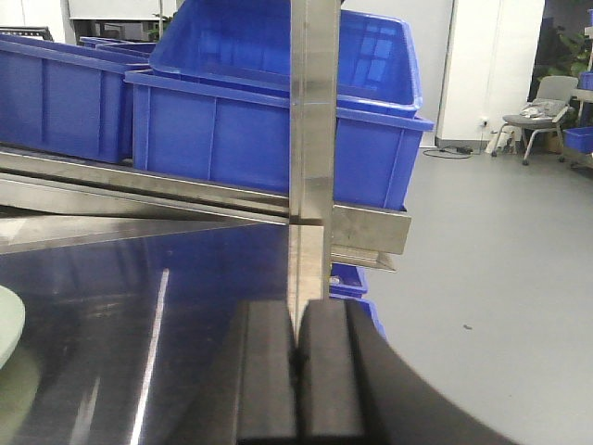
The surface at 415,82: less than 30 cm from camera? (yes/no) No
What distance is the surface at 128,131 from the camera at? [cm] Around 75.8 cm
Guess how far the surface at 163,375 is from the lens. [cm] Around 34.3 cm
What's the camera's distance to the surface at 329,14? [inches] Around 22.8 in
